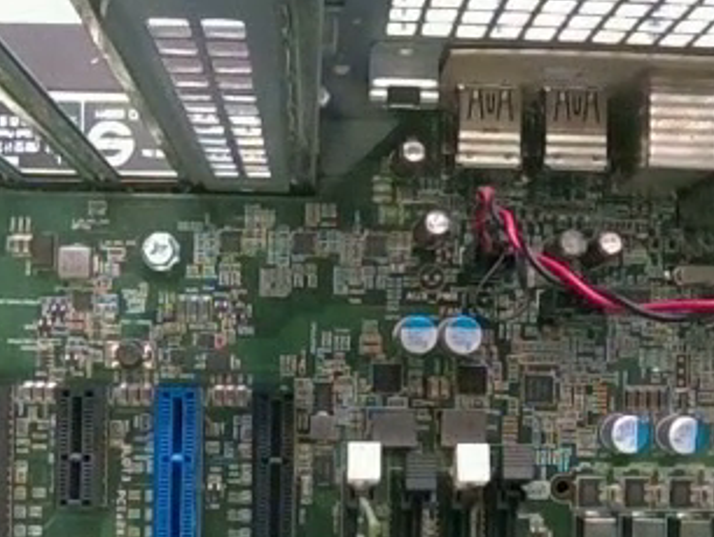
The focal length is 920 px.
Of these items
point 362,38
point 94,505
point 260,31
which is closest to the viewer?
point 260,31

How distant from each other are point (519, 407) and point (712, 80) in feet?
0.251

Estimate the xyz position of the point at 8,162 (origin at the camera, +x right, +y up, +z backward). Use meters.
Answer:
(-0.068, 0.020, -0.181)

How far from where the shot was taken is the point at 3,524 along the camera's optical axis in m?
0.190

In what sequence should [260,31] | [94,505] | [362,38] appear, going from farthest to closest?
[94,505] → [362,38] → [260,31]

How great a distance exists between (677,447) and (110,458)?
0.398ft

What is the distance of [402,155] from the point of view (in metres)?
0.198

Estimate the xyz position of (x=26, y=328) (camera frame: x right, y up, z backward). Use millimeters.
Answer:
(-71, -13, -197)

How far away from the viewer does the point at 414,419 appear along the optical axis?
19.7 cm

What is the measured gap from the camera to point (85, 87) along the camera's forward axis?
0.138 meters

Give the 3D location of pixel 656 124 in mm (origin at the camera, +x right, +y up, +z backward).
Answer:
(58, 27, -181)

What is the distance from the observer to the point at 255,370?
0.199 meters

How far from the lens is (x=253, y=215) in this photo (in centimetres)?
20.3

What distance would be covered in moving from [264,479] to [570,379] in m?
0.070

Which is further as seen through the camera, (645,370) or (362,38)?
(645,370)

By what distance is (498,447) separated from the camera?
7.60 inches

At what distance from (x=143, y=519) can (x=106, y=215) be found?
66mm

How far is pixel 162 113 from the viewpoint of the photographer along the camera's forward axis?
0.485 ft

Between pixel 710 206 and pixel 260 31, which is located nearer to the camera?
pixel 260 31

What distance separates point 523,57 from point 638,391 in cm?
7.8

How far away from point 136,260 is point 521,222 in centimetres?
8.5

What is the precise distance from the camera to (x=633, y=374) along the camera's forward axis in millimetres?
203

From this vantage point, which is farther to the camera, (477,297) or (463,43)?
(477,297)
